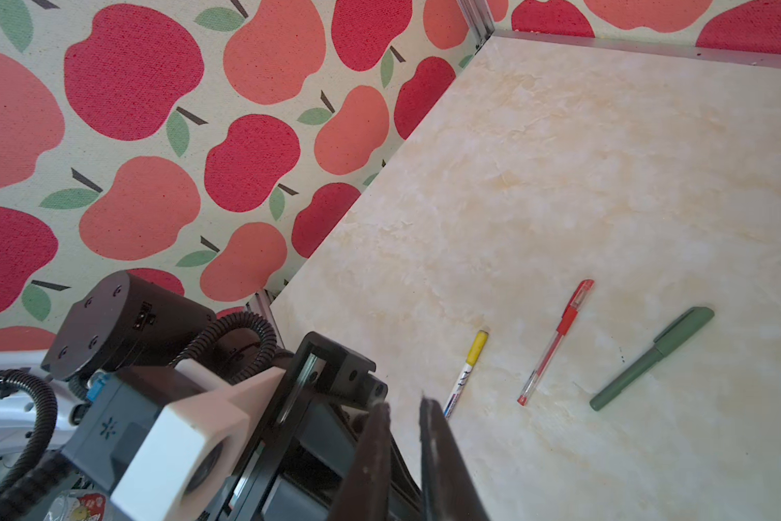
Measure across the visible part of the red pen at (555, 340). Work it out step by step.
Real size: about 15.0 cm
Endpoints: (521, 404), (588, 279)
Size in pixels = sqrt((588 - 521)^2 + (404 - 279)^2) = 142 px
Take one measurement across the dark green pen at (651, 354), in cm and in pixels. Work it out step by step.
Real size: about 13.9 cm
Endpoints: (591, 407), (707, 307)
Size in pixels = sqrt((707 - 591)^2 + (407 - 307)^2) = 153 px
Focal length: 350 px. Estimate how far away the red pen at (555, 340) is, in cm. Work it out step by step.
Distance from the camera = focal length * real size / size in pixels = 350 * 15.0 / 142 = 37.0 cm
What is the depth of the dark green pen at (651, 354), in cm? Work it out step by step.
Distance from the camera = focal length * real size / size in pixels = 350 * 13.9 / 153 = 31.8 cm
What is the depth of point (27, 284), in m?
0.538
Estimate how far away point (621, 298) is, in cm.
37.5
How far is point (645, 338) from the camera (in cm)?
34.8
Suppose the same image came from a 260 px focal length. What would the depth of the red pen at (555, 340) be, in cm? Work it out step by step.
Distance from the camera = focal length * real size / size in pixels = 260 * 15.0 / 142 = 27.5 cm
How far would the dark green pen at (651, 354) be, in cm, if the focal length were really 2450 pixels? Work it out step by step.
Distance from the camera = focal length * real size / size in pixels = 2450 * 13.9 / 153 = 222.6 cm
